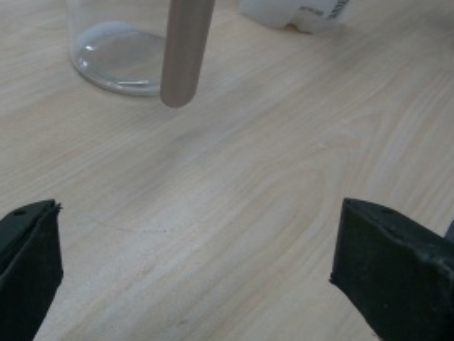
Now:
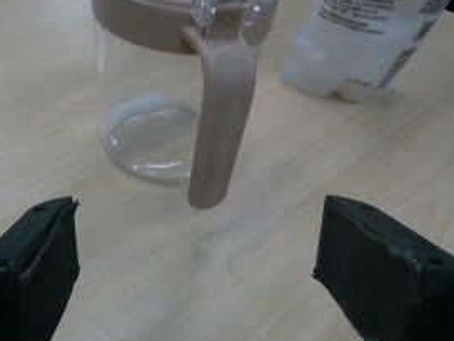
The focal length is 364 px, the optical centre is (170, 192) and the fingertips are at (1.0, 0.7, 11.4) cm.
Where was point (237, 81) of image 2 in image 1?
out of view
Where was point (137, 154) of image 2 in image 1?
[107, 70]
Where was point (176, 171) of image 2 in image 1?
[145, 86]
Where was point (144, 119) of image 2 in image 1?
[113, 39]
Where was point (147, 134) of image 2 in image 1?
[116, 53]
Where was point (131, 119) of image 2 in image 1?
[99, 40]
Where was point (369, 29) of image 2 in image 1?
out of view
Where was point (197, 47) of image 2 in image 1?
out of view
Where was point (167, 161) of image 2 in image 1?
[136, 78]
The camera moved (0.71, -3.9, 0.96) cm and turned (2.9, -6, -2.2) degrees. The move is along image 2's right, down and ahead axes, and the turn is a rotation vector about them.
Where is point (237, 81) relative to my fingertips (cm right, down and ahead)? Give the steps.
Match in image 1: out of view, so can't triangulate
Depth by eye ≈ 12.2 cm
Right of the camera = (x - centre x) × depth / focal length = (237 - 170) × 12.2 / 364 = 2.2 cm
Down from the camera = (y - centre y) × depth / focal length = (81 - 192) × 12.2 / 364 = -3.7 cm
From the fingertips = (right, down, depth) - fingertips = (2.2, -3.7, 12.2) - (1.0, 0.7, 11.4) = (1.2, -4.4, 0.8) cm
Would closing now pinch that exact spot? no
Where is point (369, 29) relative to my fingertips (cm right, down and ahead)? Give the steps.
Match in image 1: out of view, so can't triangulate
Depth by eye ≈ 21.7 cm
Right of the camera ≈ 12.0 cm
Down from the camera ≈ -9.9 cm
From the fingertips = (right, down, depth) - fingertips = (12.0, -9.9, 21.7) - (1.0, 0.7, 11.4) = (11.0, -10.6, 10.3) cm
Would closing now pinch that exact spot? no
